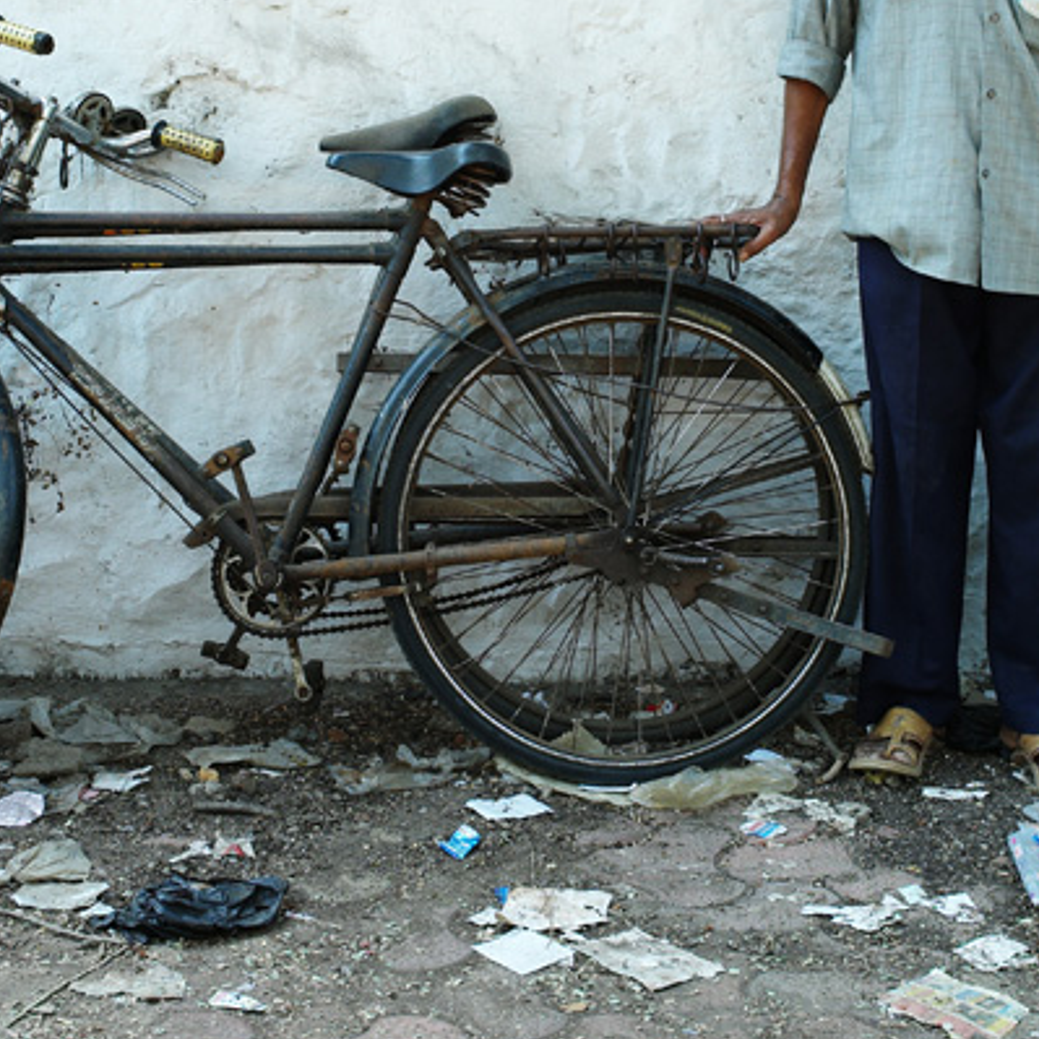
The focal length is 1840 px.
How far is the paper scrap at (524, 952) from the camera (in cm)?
318.0
